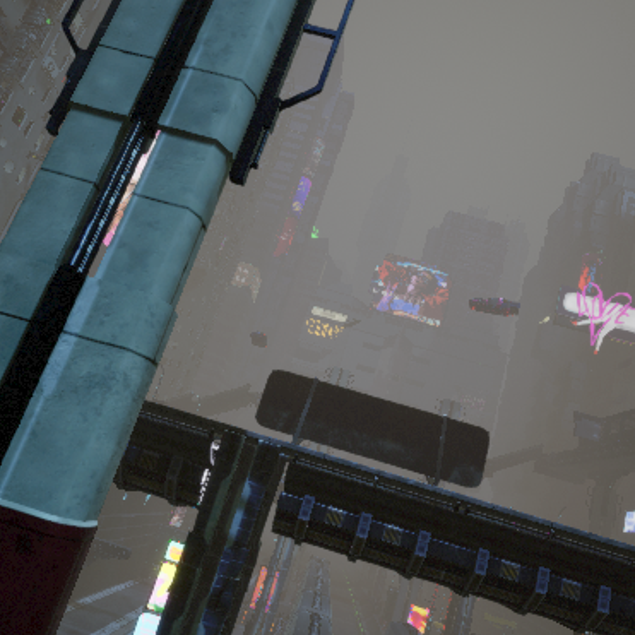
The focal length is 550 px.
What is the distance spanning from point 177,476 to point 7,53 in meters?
33.1

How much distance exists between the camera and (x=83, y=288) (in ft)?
19.7

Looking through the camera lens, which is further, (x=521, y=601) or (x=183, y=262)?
(x=521, y=601)

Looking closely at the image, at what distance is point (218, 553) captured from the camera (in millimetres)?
14261

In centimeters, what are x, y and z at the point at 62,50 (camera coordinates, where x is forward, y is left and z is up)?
(4147, 1863, 1946)

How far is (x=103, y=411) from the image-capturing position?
18.3ft

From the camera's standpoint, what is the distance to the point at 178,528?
55119 millimetres

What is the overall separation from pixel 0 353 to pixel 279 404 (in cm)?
1323

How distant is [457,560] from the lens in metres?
11.8

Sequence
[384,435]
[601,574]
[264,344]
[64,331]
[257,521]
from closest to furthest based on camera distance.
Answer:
1. [64,331]
2. [601,574]
3. [257,521]
4. [384,435]
5. [264,344]

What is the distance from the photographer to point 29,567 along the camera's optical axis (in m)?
5.06

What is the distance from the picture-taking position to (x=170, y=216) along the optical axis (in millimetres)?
6341

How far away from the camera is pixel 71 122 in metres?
6.78

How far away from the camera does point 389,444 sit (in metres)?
18.1

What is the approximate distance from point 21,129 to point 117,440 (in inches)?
1617

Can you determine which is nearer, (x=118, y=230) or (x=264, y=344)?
(x=118, y=230)

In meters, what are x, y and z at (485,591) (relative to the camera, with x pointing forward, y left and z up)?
(11.87, -3.75, -6.12)

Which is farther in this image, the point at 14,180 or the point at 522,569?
the point at 14,180

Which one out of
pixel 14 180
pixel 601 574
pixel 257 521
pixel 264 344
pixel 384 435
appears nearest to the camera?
pixel 601 574

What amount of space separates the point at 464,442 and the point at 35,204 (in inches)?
601

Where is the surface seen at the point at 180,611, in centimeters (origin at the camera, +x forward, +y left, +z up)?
(1151, 291, -630)

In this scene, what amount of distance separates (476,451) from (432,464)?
1.58 m

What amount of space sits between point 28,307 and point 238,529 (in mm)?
7895
